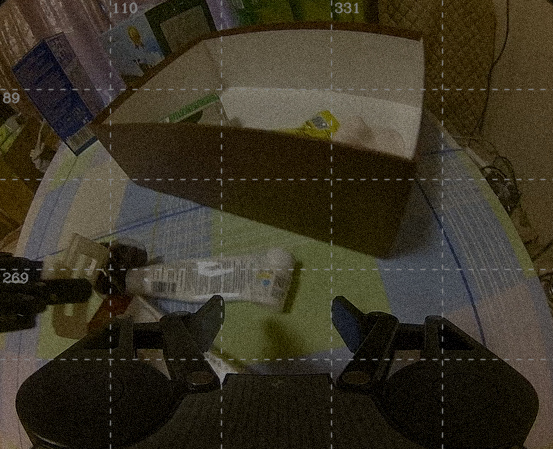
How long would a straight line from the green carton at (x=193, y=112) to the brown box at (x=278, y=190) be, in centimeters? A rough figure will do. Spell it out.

nineteen centimetres

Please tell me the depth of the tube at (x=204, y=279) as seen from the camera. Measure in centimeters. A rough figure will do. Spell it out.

twenty-three centimetres

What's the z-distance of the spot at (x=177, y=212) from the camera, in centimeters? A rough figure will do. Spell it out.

twenty-nine centimetres

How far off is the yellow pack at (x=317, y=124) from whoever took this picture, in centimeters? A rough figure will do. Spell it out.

thirty centimetres

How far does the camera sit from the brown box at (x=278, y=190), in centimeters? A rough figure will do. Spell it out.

twenty centimetres

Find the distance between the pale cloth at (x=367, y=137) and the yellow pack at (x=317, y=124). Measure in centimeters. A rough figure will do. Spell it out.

twelve centimetres

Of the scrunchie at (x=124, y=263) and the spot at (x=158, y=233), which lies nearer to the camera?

the scrunchie at (x=124, y=263)

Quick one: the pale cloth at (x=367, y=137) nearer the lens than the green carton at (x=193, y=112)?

yep

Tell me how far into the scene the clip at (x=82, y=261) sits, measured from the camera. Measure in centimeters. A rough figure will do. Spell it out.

seventeen centimetres

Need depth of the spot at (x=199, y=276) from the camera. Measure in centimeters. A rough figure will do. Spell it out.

twenty-three centimetres

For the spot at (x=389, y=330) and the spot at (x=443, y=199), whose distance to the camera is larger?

the spot at (x=443, y=199)

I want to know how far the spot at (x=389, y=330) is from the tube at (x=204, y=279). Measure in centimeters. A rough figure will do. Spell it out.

eighteen centimetres

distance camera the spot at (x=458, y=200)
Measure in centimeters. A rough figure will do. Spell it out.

twenty-two centimetres

